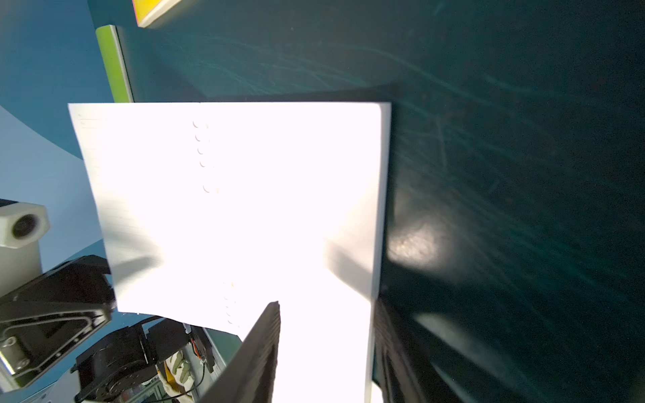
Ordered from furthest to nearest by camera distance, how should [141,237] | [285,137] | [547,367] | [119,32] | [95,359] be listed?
[95,359]
[119,32]
[141,237]
[285,137]
[547,367]

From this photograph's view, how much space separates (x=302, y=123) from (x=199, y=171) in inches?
3.09

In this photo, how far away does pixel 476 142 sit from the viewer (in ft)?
0.194

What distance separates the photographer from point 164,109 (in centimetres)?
13.4

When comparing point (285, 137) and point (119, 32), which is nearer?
point (285, 137)

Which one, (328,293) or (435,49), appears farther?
(328,293)

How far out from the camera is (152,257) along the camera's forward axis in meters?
0.177

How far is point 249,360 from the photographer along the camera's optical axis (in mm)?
67

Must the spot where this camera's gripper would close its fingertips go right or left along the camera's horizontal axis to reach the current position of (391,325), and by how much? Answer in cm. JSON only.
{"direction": "right", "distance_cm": 2.4}

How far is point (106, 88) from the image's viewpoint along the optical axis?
1.606 feet

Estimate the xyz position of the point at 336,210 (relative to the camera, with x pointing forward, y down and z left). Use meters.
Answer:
(0.095, 0.006, -0.006)

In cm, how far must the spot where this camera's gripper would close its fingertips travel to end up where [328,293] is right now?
1.6

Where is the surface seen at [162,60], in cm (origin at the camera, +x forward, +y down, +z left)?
(20.6, -11.4, 14.6)

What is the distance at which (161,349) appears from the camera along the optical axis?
0.407 m

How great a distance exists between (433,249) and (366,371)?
0.236ft

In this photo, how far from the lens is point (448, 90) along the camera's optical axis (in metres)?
0.060

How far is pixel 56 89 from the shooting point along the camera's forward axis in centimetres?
44.7

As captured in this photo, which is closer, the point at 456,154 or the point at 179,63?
the point at 456,154

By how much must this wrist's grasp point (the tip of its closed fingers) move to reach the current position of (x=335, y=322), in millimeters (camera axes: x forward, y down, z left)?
(18, 9, -6)

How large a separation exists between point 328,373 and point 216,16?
0.654 ft

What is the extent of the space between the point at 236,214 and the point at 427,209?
0.102 metres

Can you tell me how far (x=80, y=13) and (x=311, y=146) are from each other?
0.660 m

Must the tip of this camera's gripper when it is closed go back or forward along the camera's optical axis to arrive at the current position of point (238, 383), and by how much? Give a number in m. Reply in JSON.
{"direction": "back", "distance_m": 0.033}

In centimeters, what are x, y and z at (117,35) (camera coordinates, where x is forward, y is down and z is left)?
(30.7, -20.1, 27.8)

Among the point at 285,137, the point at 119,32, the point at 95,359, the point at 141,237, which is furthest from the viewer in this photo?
the point at 95,359

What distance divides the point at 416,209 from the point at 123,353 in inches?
20.83

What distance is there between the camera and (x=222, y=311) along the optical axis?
0.162m
